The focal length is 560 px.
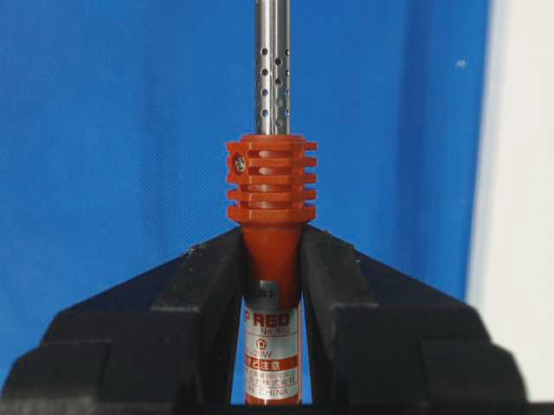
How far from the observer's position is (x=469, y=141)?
0.264m

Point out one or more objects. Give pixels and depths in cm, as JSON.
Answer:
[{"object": "red handle", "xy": [270, 260], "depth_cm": 14.9}]

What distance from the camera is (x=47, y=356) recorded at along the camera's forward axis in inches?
2.88

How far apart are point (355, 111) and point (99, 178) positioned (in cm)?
11.8

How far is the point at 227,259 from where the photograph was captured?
119 mm

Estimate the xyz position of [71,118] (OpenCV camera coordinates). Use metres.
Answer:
(-0.088, -0.043, 0.245)

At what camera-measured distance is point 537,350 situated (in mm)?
277

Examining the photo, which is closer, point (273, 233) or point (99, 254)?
point (273, 233)

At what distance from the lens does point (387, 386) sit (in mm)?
71

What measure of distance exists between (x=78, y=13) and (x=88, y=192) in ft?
0.252

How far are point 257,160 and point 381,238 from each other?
0.133 m

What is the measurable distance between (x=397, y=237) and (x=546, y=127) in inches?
3.48

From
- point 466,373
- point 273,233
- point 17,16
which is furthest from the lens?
point 17,16

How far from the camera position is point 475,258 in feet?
0.884

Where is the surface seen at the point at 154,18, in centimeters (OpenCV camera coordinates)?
(-5.2, -8.5, 24.4)

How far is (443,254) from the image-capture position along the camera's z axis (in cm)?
26.7

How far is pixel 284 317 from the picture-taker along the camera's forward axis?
0.151 metres

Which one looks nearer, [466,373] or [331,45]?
[466,373]
